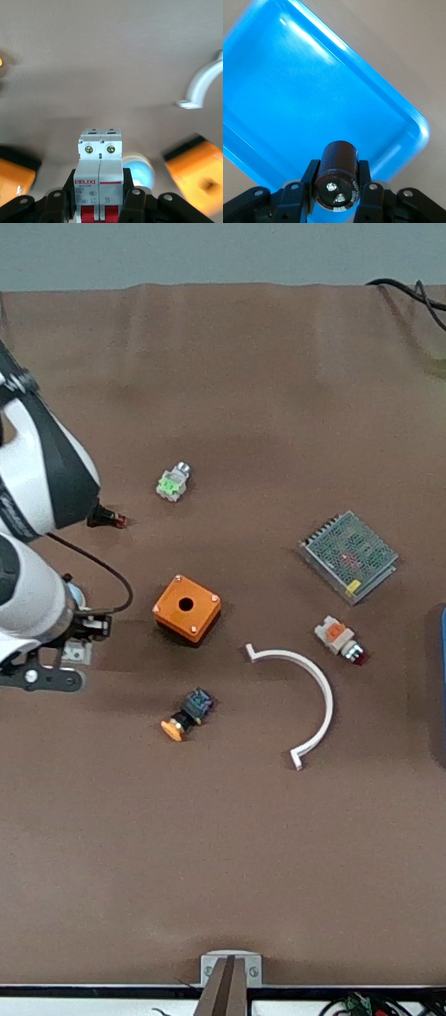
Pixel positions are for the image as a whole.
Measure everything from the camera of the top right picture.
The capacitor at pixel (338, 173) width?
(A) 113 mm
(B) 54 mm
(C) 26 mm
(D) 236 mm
C
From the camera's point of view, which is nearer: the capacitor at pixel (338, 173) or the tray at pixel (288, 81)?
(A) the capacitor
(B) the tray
A
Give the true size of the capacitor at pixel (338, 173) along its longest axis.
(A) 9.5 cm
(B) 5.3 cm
B
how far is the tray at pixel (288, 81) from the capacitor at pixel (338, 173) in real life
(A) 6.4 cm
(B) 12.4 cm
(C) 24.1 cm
C
